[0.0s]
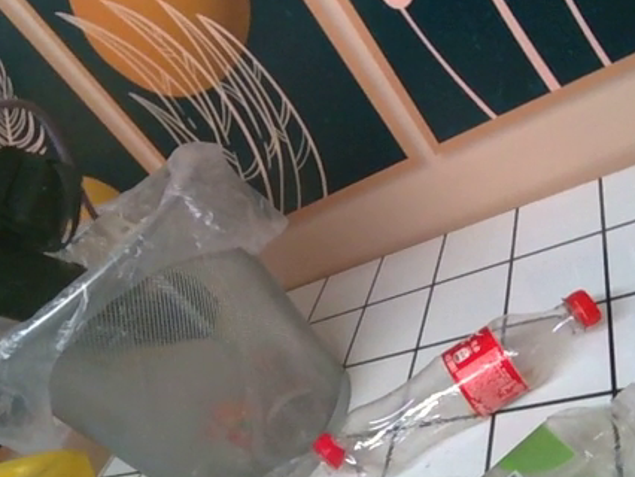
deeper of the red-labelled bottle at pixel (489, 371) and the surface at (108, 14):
the surface at (108, 14)
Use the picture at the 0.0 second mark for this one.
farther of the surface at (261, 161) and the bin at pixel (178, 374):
the surface at (261, 161)
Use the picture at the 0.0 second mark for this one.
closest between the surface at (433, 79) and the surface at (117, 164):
the surface at (433, 79)
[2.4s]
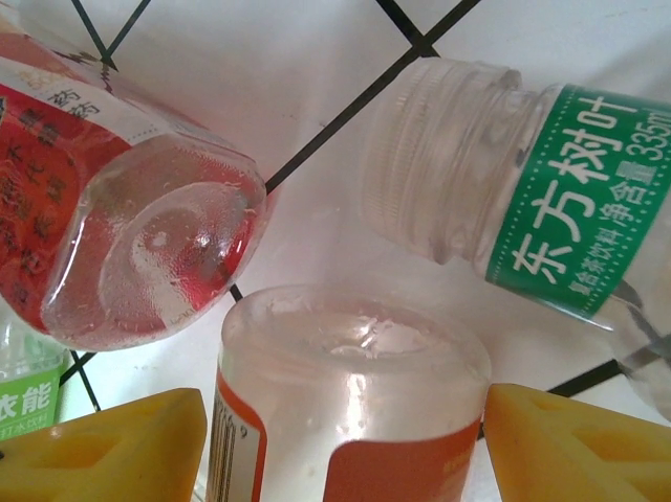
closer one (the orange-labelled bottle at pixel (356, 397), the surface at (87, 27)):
the orange-labelled bottle at pixel (356, 397)
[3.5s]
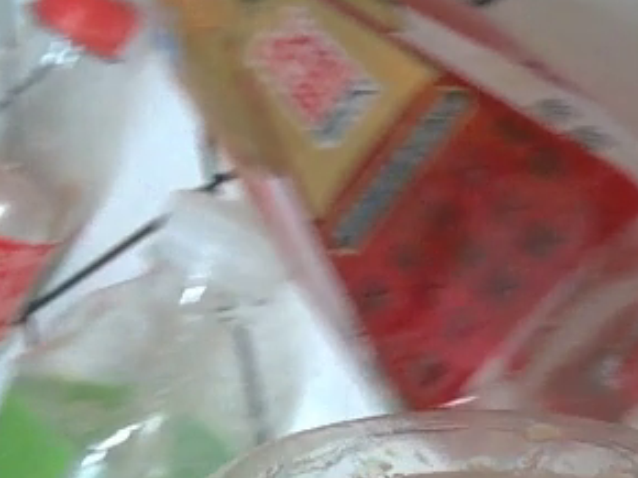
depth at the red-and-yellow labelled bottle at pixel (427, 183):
146 mm
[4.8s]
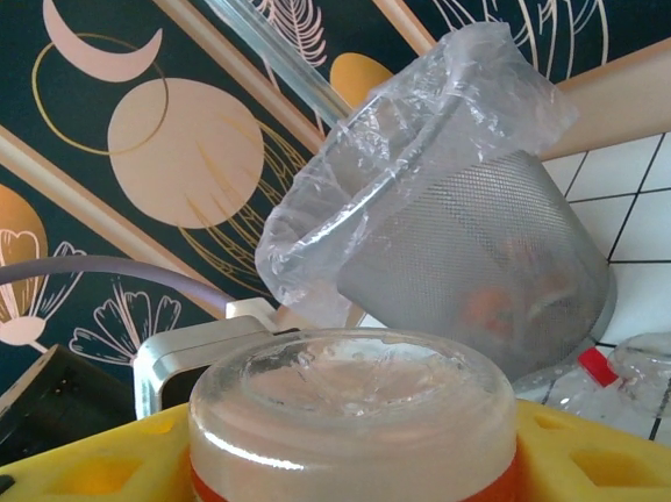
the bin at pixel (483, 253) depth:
378 mm
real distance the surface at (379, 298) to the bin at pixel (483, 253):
98 mm
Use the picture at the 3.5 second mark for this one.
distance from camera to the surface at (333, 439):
98 mm
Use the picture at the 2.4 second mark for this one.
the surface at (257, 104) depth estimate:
145 mm
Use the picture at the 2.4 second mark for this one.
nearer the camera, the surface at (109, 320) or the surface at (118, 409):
the surface at (118, 409)
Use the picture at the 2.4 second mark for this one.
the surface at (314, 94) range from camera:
134 mm
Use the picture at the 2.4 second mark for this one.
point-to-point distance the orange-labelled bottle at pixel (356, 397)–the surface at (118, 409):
46 mm
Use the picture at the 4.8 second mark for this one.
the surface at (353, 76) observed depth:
799 mm
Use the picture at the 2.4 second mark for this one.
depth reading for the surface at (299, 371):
76 mm
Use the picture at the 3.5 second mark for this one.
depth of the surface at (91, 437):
207 mm
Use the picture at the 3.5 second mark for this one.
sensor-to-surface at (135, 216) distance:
309 mm
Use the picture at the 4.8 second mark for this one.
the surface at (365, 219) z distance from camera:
334 mm
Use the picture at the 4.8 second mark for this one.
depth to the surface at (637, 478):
68 mm
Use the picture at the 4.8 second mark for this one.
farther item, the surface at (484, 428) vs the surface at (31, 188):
the surface at (31, 188)
